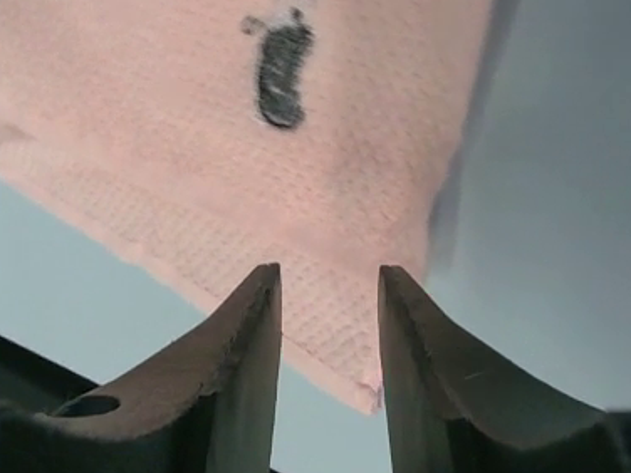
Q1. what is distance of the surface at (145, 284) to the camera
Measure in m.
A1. 0.315 metres

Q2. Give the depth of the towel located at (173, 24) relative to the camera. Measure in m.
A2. 0.238 metres

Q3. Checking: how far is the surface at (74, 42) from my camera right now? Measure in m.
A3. 0.271 metres

